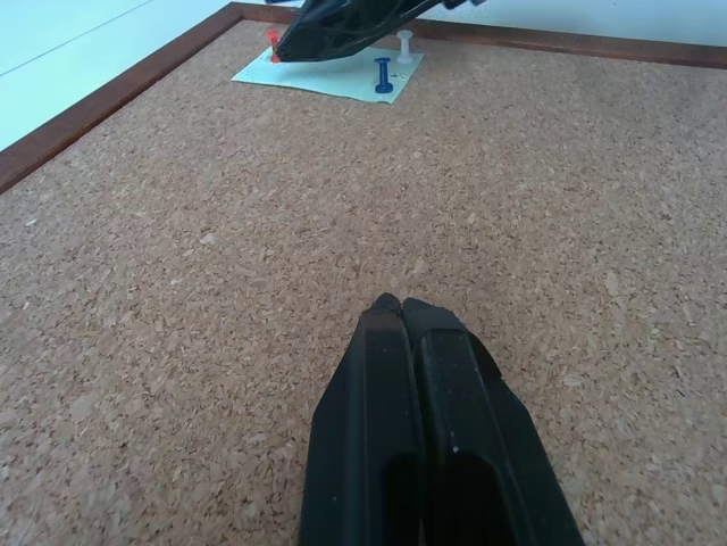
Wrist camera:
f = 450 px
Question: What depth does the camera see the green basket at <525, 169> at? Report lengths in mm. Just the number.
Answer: Not in this picture.

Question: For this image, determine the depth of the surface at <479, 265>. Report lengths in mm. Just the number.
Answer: 121

